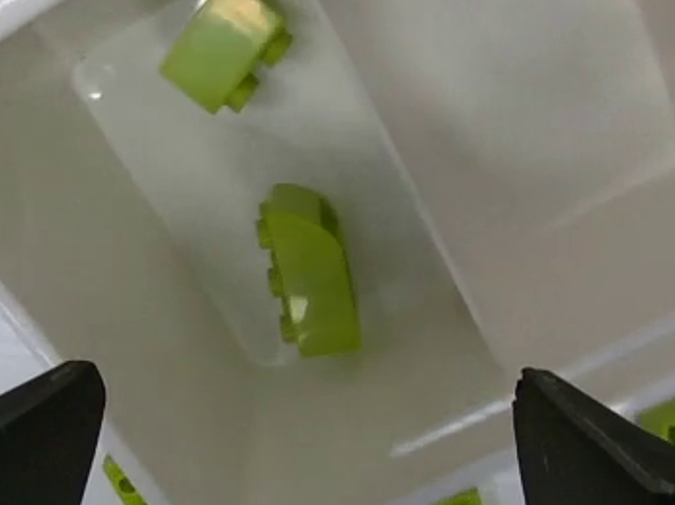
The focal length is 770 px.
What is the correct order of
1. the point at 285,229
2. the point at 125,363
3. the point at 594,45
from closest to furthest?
the point at 125,363
the point at 285,229
the point at 594,45

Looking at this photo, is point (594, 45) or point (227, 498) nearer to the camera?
point (227, 498)

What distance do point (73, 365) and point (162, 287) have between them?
92 mm

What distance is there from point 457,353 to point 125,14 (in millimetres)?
136

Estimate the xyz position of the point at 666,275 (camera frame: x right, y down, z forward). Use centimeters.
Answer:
(8.8, 0.6, 20.5)

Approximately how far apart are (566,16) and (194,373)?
0.15 meters

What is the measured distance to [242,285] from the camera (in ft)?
0.84

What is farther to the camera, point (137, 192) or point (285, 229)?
point (137, 192)

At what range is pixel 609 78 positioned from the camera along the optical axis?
0.24 metres

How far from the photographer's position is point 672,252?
214 mm

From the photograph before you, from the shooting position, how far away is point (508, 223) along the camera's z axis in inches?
10.05

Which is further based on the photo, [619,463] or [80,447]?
[80,447]

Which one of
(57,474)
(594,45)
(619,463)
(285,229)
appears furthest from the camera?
(594,45)

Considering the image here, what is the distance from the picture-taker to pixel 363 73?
0.24 metres

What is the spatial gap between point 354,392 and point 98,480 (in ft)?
0.38

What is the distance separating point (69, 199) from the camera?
20.2 centimetres

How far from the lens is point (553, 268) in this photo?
9.31 inches

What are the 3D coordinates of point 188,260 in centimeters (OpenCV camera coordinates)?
(-4.9, 0.3, 25.4)

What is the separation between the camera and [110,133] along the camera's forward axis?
0.783ft

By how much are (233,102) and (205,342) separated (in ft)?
0.24

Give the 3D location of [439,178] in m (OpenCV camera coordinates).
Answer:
(0.033, -0.023, 0.249)

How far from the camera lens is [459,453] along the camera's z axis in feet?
0.61
